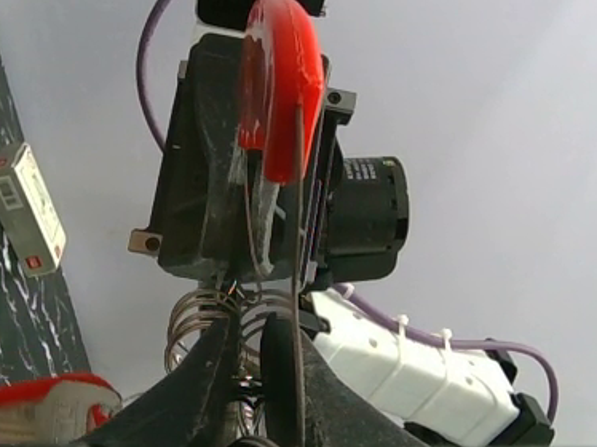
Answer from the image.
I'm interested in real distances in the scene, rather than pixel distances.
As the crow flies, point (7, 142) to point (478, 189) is 0.534m.
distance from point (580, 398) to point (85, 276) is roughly 0.673m
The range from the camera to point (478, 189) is 0.772m.
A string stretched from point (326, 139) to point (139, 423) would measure 0.213m.
